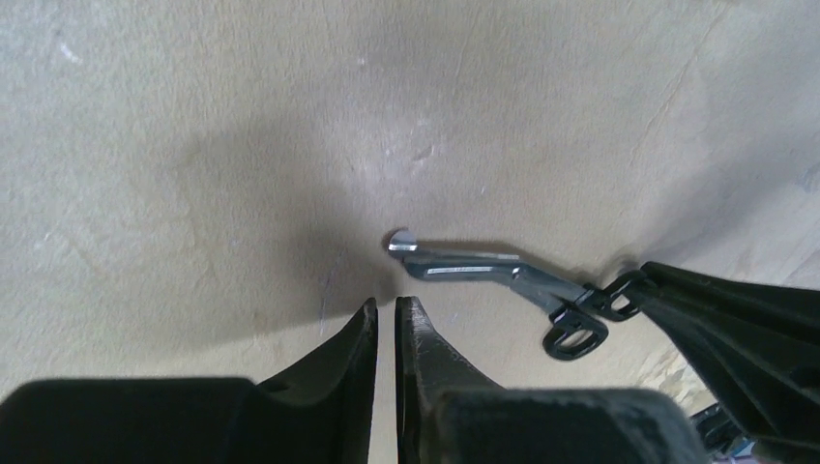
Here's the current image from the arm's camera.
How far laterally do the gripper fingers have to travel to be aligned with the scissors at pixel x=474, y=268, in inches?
Something like 1.2 in to the right.
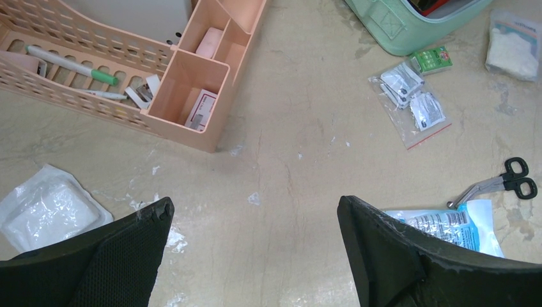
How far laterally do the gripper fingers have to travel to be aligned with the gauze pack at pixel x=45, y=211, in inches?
Something like 10.2 in to the left.
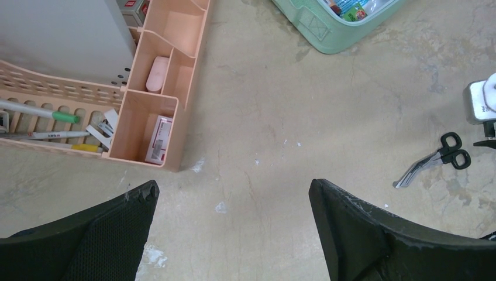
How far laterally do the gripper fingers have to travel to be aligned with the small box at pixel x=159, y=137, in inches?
Something like 4.8 in to the left.
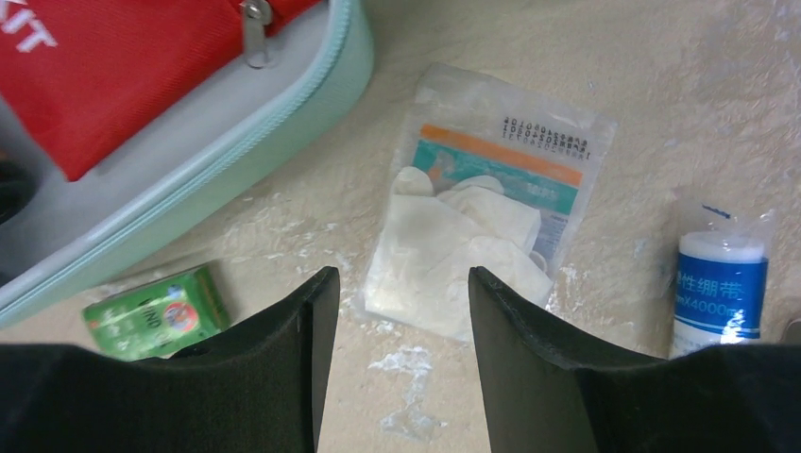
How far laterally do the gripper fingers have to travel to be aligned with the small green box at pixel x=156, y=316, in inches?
Something like 4.5 in to the left.
